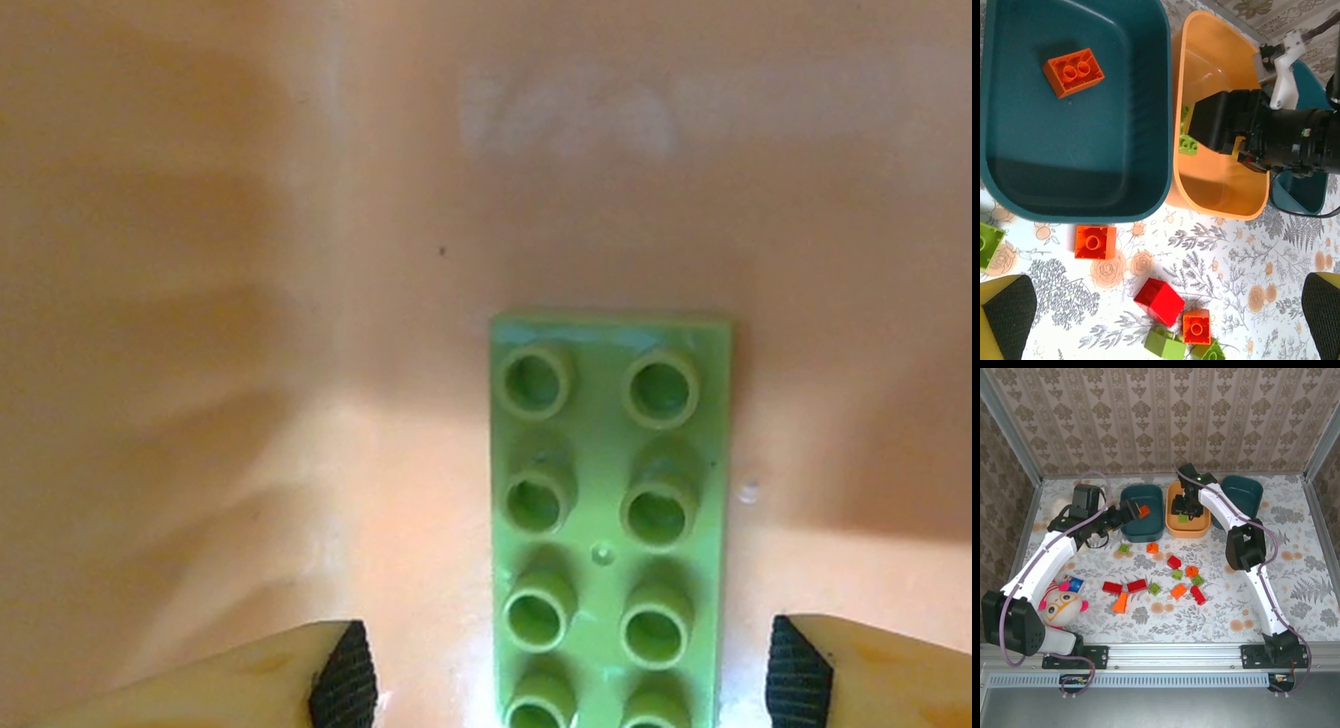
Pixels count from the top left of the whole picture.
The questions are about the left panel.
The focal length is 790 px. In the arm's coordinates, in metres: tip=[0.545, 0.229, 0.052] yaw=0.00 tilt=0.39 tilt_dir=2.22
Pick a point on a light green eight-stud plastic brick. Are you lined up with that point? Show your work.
Light green eight-stud plastic brick: pixel (611, 540)
Going straight down, the gripper lands at: (596, 599)
Offset right in the image ≈ 0.002 m
Offset up in the image ≈ 0.009 m
Image right, in the arm's axes = (cos(yaw), sin(yaw)) = (cos(0.00), sin(0.00)) = (1.000, 0.000)
Image up, in the arm's axes = (-sin(yaw), cos(yaw)) = (0.000, 1.000)
Move = offset right × image right + offset up × image up = 0.002 × (1.000, 0.000) + 0.009 × (0.000, 1.000) = (0.002, 0.009) m
Target = tip + move = (0.545, 0.229) + (0.002, 0.009) = (0.547, 0.238) m
Length of the move = √(0.002² + 0.009²) = 0.009 m
Lined up (within 0.02 m)? 0.009 < 0.02, so yes
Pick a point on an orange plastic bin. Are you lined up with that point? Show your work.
Orange plastic bin: pixel (112, 172)
Going straight down, the gripper lands at: (596, 599)
Offset right in the image ≈ -0.050 m
Offset up in the image ≈ 0.057 m
Image right, in the arm's axes = (cos(yaw), sin(yaw)) = (cos(0.00), sin(0.00)) = (1.000, 0.000)
Image up, in the arm's axes = (-sin(yaw), cos(yaw)) = (0.000, 1.000)
Move = offset right × image right + offset up × image up = -0.050 × (1.000, 0.000) + 0.057 × (0.000, 1.000) = (-0.050, 0.057) m
Target = tip + move = (0.545, 0.229) + (-0.050, 0.057) = (0.495, 0.286) m
Length of the move = √((-0.050)² + 0.057²) = 0.076 m
Lined up (within 0.02 m)? 0.076 ≥ 0.02, so no
